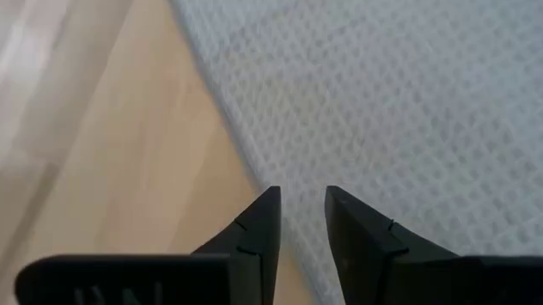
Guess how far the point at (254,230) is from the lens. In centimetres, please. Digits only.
6.9
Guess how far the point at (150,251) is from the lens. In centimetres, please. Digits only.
16.6
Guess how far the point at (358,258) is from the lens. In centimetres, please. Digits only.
6.9
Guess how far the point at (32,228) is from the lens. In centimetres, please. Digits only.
18.8
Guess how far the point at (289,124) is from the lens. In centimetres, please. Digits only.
15.7
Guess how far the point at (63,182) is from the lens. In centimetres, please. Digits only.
18.7
